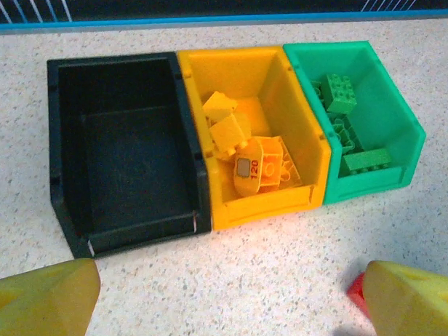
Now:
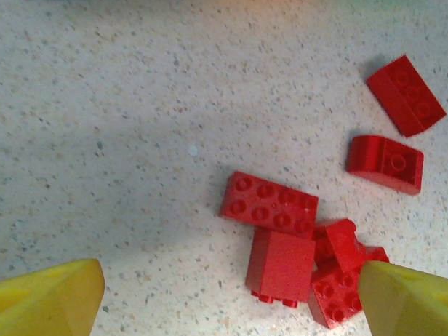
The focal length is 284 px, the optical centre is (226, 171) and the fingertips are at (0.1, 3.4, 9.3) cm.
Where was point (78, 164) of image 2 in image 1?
out of view
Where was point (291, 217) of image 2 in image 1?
out of view
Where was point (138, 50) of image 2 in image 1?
[155, 280]
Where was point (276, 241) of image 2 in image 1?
out of view
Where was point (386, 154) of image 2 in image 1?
out of view
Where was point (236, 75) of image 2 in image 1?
[233, 291]
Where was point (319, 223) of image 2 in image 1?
out of view
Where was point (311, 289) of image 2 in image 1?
out of view
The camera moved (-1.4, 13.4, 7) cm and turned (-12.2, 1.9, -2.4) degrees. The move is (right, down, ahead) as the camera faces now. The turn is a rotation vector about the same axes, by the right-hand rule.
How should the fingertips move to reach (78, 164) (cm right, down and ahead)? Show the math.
Match in image 1: out of view, so can't triangulate
Depth by eye ≈ 18.7 cm
Right of the camera = (x - centre x) * depth / focal length = (78 - 226) * 18.7 / 284 = -9.7 cm
Down from the camera = (y - centre y) * depth / focal length = (164 - 171) * 18.7 / 284 = -0.5 cm
Offset = (right, down, depth) - fingertips = (-9.7, -0.5, 18.7) - (0.1, 3.4, 9.3) = (-9.8, -3.9, 9.4) cm
Would closing now pinch that exact spot? no
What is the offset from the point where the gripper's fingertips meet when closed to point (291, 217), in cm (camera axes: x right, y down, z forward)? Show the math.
Match in image 1: out of view, so can't triangulate
Depth by eye ≈ 19.1 cm
Right of the camera = (x - centre x) * depth / focal length = (291 - 226) * 19.1 / 284 = 4.4 cm
Down from the camera = (y - centre y) * depth / focal length = (217 - 171) * 19.1 / 284 = 3.1 cm
Offset = (right, down, depth) - fingertips = (4.4, 3.1, 19.1) - (0.1, 3.4, 9.3) = (4.3, -0.3, 9.8) cm
Would closing now pinch that exact spot? no
